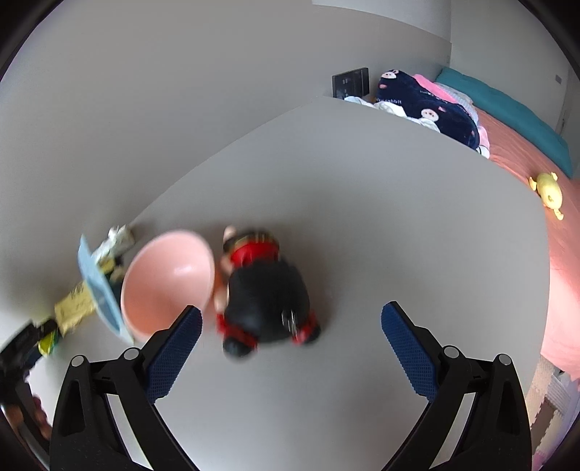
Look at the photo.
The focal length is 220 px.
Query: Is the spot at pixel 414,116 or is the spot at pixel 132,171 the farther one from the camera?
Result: spot at pixel 414,116
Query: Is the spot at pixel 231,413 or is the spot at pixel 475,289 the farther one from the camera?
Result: spot at pixel 475,289
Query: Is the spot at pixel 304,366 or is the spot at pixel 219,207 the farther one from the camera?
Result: spot at pixel 219,207
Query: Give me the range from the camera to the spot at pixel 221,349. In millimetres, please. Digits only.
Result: 154
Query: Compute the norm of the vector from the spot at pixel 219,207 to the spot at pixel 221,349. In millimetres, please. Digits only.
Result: 153
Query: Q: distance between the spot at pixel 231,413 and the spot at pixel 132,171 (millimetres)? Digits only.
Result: 289
